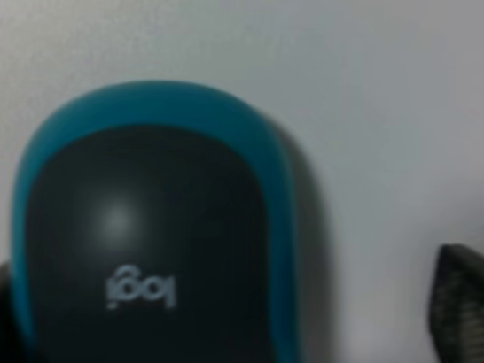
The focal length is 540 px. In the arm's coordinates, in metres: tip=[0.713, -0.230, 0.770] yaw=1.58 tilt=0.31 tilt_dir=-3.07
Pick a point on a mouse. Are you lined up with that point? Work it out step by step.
Mouse: at (153, 231)
Going straight down, the gripper lands at: (232, 285)
Gap right in the picture ≈ -0.014 m
Gap up in the picture ≈ 0.020 m
Picture right, in the arm's axes = (cos(yaw), sin(yaw)) = (cos(1.58), sin(1.58)) = (-0.009, 1.000)
Picture up, in the arm's axes = (-sin(yaw), cos(yaw)) = (-1.000, -0.009)
Move = gap right × picture right + gap up × picture up = -0.014 × (-0.009, 1.000) + 0.020 × (-1.000, -0.009) = (-0.020, -0.014) m
Goal = tip + move = (0.713, -0.230) + (-0.020, -0.014) = (0.693, -0.244) m
Length of the move = √((-0.020)² + (-0.014)²) = 0.024 m
Lined up (within 0.02 m)? 0.024 ≥ 0.02, so no
